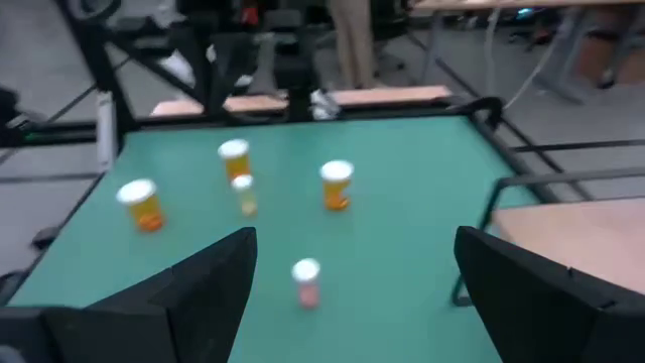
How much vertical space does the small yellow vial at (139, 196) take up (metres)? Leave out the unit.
0.062

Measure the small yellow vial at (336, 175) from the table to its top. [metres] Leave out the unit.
0.063

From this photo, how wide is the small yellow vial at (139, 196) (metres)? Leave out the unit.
0.041

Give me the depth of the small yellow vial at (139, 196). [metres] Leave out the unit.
0.442

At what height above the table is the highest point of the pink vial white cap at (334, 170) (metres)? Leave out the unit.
0.063

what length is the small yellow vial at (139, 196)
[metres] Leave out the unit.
0.076

